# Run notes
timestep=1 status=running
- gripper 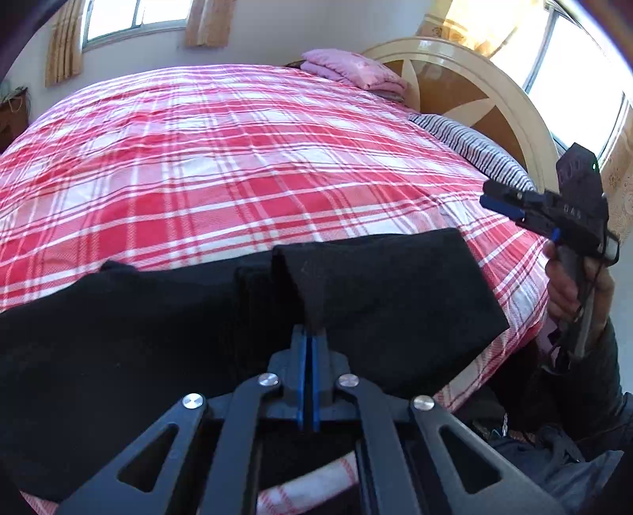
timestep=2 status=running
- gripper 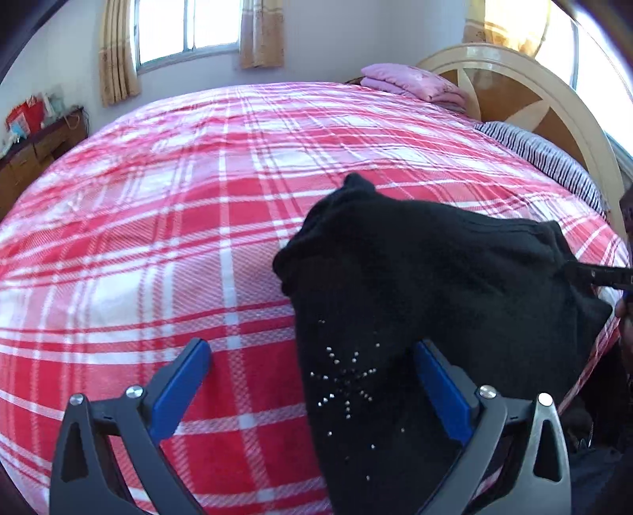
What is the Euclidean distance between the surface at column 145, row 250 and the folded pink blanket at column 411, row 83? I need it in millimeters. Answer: Close to 1367 mm.
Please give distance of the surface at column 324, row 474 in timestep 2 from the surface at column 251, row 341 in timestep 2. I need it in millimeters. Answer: roughly 76 mm
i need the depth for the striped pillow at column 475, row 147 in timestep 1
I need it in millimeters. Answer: Looks like 656 mm.
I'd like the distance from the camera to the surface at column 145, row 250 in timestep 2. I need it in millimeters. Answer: 155 mm from the camera.
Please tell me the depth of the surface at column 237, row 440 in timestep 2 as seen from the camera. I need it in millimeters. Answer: 86 mm or so.
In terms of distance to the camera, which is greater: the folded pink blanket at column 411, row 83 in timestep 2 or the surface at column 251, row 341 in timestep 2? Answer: The folded pink blanket at column 411, row 83 in timestep 2 is farther.
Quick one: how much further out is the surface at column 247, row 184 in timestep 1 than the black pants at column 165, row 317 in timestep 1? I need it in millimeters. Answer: The gap is 121 mm.
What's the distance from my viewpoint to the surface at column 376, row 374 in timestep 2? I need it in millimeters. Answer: The surface at column 376, row 374 in timestep 2 sits about 97 mm away.
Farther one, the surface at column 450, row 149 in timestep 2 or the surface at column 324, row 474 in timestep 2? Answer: Farther: the surface at column 450, row 149 in timestep 2
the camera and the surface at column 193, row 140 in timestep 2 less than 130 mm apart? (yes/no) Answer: no
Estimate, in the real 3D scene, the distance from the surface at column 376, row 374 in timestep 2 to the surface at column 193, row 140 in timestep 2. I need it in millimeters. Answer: 396 mm or so.
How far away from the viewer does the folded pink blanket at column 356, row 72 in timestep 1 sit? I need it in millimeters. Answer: Around 912 mm.
